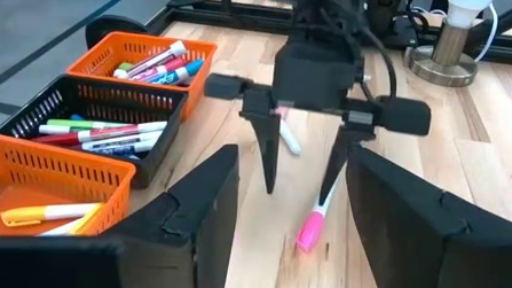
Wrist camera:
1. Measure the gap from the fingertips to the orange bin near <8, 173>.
about 0.344 m
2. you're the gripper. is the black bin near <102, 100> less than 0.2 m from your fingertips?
no
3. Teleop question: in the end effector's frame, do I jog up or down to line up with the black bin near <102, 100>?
down
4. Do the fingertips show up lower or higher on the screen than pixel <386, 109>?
lower
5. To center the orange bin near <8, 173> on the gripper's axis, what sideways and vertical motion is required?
left 0.248 m and down 0.128 m
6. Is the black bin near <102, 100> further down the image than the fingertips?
no
